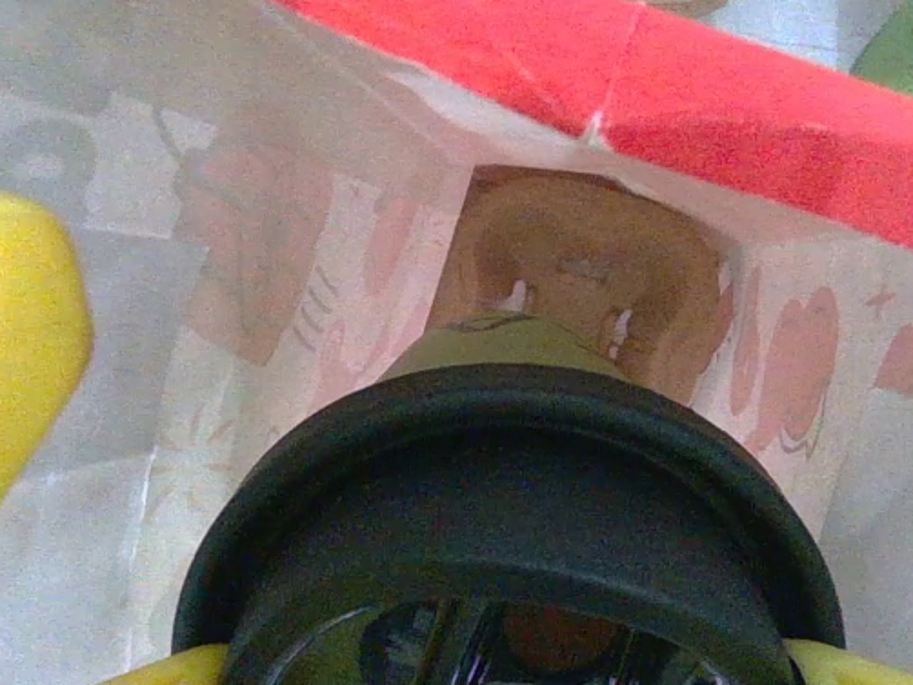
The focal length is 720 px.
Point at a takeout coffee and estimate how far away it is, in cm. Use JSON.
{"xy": [501, 491], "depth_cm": 7.5}
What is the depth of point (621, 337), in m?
0.304
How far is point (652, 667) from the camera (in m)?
0.075
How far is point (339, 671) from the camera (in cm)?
7.7
